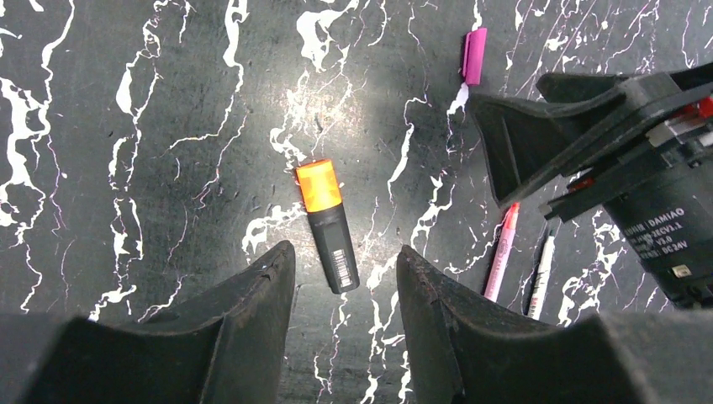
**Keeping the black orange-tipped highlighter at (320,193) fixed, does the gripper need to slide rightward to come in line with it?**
No.

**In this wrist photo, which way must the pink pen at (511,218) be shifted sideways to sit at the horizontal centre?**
Left.

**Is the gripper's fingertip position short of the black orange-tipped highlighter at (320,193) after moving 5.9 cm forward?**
Yes.

